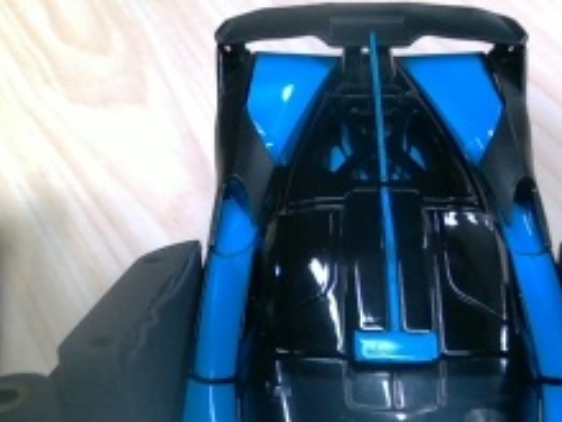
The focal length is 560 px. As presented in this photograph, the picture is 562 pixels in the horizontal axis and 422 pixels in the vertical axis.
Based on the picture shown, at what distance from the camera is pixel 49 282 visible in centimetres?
17.4

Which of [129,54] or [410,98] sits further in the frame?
[129,54]

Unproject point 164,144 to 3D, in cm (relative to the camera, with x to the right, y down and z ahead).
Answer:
(-3.9, -2.2, 19.3)

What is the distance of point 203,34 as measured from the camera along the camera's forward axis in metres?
0.21

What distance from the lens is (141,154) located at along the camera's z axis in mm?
192

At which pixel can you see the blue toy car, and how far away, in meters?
(381,310), 0.077 meters

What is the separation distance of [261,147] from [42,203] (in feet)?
0.40

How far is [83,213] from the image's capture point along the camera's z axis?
0.605ft

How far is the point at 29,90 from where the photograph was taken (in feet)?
0.70

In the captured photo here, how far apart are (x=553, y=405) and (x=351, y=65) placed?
0.206 feet

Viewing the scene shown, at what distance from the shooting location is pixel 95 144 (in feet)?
0.65

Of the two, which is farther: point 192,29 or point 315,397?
point 192,29

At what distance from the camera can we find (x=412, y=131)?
0.09 m

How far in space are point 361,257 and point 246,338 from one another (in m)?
0.02

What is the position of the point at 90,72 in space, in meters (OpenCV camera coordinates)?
(-0.069, -0.050, 0.212)

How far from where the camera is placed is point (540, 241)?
8.5 cm

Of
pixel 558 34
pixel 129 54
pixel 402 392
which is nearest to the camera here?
pixel 402 392

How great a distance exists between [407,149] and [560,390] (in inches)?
1.67
